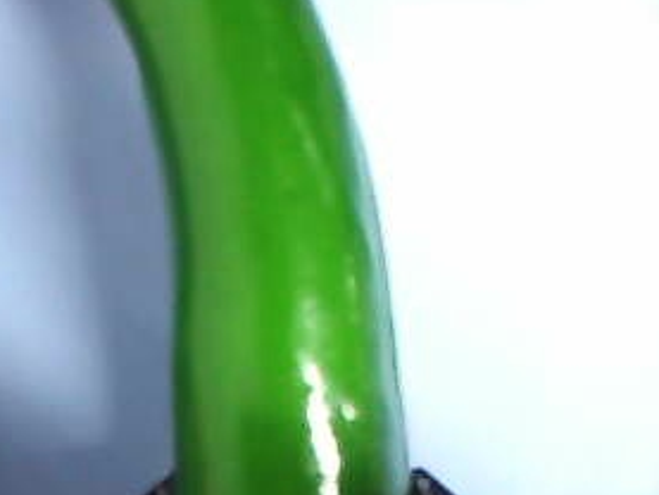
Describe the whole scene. A long, shiny green object that looks like a pepper runs from the top of the view to the bottom, bending to one side. Behind it, the background is bright white on the right and blurry blue-grey on the left. Small dark tips, probably parts of the gripper, show at the bottom on either side of it.
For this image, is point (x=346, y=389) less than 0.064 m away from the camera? Nope.
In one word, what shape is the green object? Curved
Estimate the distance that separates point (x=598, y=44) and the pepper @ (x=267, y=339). Approximately 0.134 m.
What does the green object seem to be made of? Vegetable flesh or glossy plastic
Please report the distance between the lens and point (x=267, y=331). Approximately 0.116 m.
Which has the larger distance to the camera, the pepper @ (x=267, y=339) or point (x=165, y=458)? Point (x=165, y=458).
